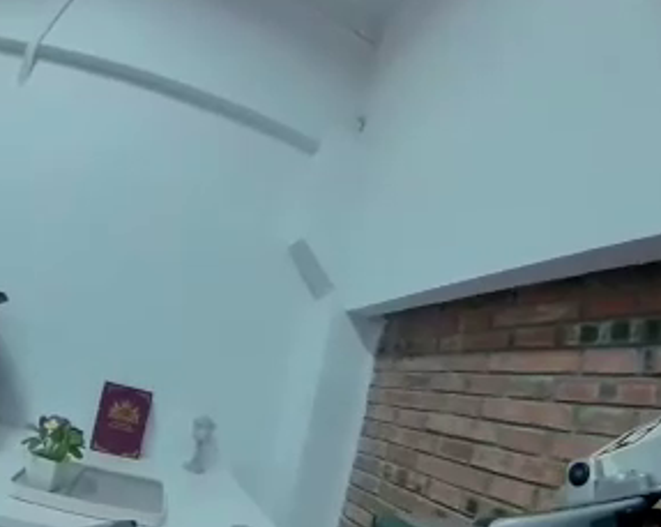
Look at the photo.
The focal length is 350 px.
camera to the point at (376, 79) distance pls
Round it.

About 1.78 m

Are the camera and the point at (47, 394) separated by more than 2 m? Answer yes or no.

No

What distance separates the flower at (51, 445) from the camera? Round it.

About 0.43 m

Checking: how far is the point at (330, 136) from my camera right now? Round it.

About 1.49 m

